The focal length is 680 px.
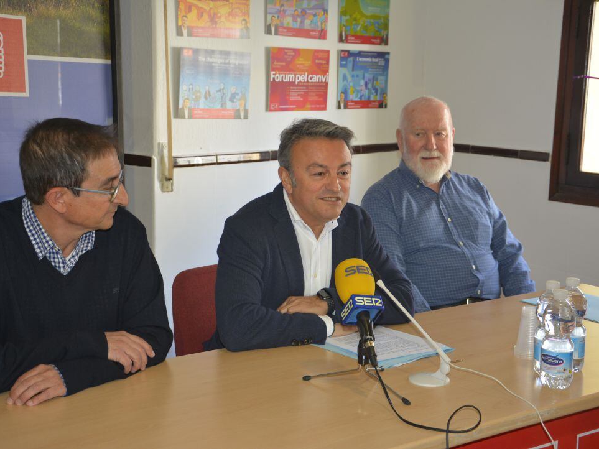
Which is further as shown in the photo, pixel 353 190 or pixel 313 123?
pixel 353 190

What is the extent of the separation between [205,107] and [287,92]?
58 centimetres

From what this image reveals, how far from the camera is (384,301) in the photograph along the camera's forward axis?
2178 millimetres

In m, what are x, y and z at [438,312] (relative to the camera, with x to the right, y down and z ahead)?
(0.48, 0.30, 2.36)

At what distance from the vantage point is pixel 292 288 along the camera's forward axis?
7.26 feet

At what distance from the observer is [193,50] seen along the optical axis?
3326mm

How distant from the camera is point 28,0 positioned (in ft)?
9.82

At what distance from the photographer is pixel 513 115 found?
4116 mm

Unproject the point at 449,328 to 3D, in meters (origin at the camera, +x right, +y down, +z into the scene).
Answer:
(0.48, 0.33, 2.18)

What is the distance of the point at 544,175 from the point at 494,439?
272cm

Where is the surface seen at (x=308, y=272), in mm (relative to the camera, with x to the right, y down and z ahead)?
(29, 157, 2250)

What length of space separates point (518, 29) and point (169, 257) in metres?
2.44

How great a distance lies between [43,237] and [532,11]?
3.21 meters

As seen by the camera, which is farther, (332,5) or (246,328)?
(332,5)

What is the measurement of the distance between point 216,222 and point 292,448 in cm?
230

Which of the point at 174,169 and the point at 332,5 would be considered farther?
the point at 332,5

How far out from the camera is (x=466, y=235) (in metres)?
3.02

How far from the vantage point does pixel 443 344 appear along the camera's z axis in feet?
6.62

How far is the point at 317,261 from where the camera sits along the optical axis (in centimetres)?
227

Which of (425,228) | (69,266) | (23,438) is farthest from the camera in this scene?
(425,228)

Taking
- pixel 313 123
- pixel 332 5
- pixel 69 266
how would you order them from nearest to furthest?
pixel 69 266 < pixel 313 123 < pixel 332 5

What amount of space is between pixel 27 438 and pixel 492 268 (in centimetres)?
217

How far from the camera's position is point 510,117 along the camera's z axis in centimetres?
413
